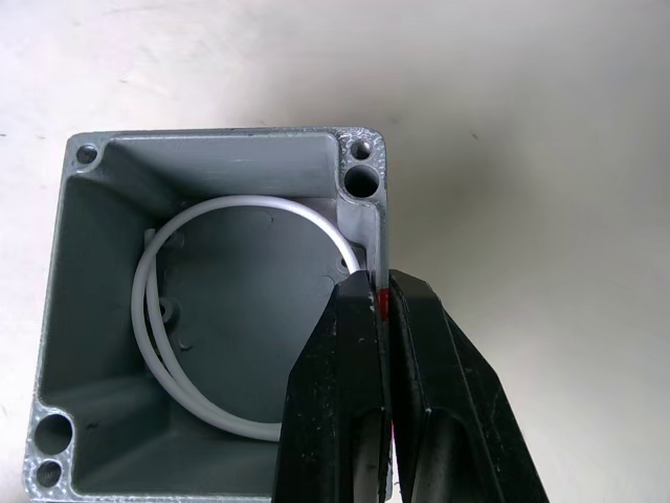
more remote of pixel (415, 332) and pixel (339, 247): Pixel (339, 247)
depth order pixel (124, 118) vs pixel (224, 264) - farther: Pixel (124, 118)
distance pixel (124, 118) to pixel (412, 367): 13.9 cm
pixel (326, 94) to pixel (339, 247) straight line: 6.6 cm
depth at pixel (412, 367): 6.4 cm
